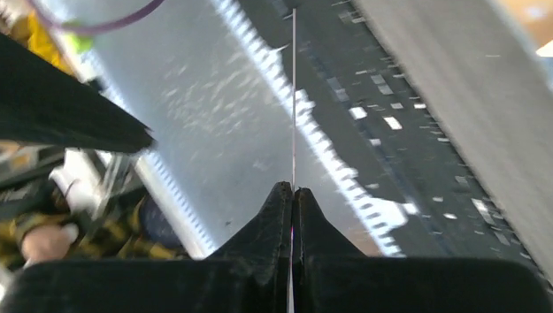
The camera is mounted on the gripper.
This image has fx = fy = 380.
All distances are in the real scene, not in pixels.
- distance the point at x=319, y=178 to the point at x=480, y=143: 17.2 cm.
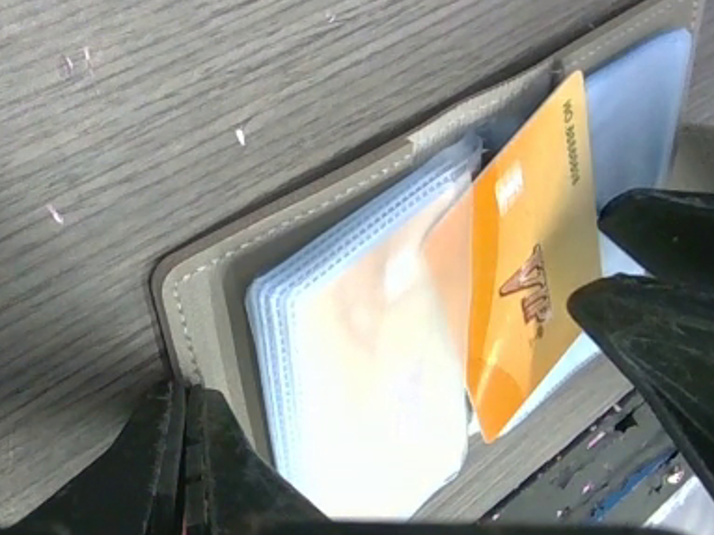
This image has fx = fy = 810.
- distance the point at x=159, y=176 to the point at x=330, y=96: 3.7 cm.
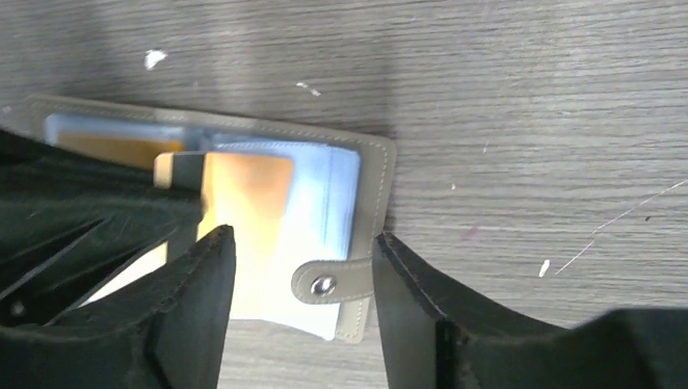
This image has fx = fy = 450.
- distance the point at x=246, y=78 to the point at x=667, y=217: 17.3 cm.
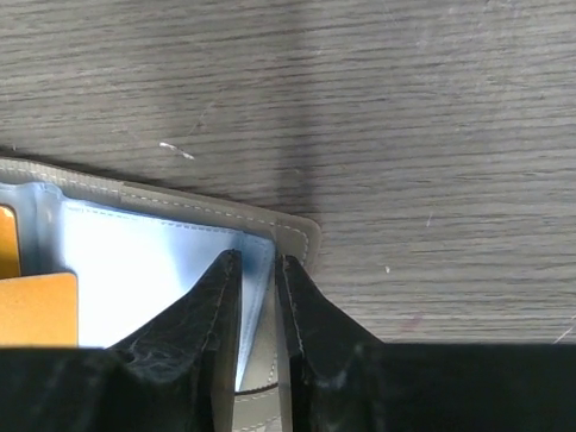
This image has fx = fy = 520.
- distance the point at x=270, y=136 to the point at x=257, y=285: 4.9 cm.
